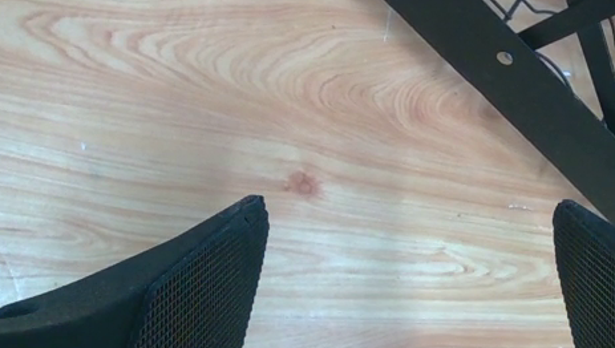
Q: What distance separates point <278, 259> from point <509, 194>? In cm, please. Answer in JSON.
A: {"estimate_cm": 14.1}
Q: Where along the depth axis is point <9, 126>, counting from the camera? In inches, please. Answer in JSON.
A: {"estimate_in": 9.7}
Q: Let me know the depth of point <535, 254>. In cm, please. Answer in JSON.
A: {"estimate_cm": 32.1}
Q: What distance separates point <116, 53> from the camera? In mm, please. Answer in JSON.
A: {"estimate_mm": 263}
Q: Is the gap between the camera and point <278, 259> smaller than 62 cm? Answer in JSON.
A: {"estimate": true}
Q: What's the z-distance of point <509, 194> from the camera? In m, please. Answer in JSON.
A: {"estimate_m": 0.321}
